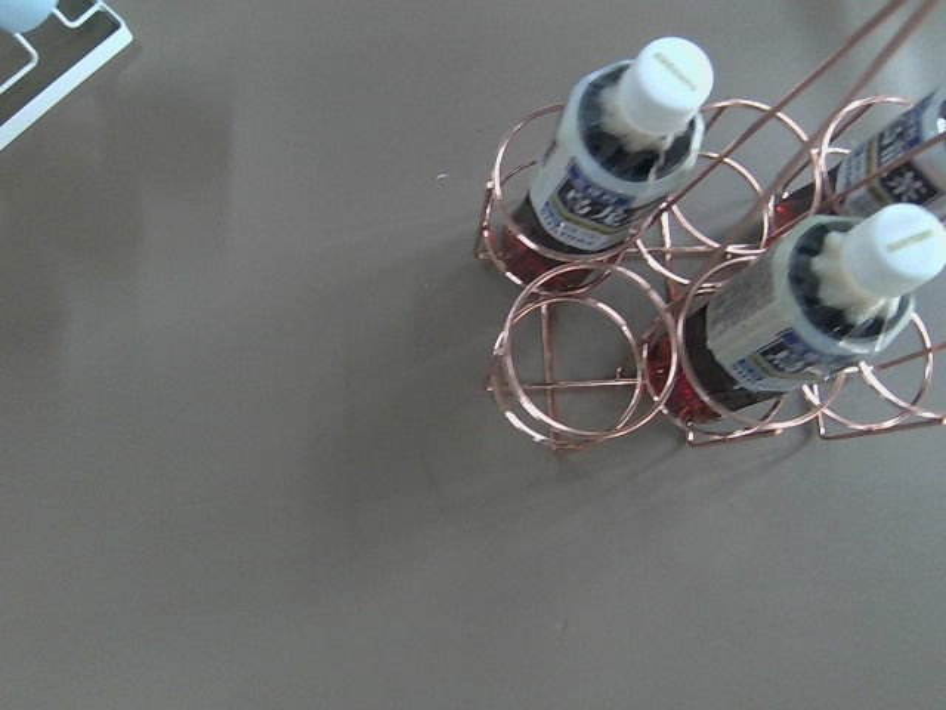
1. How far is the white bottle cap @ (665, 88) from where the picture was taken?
25.5cm
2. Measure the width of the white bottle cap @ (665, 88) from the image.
3.0cm
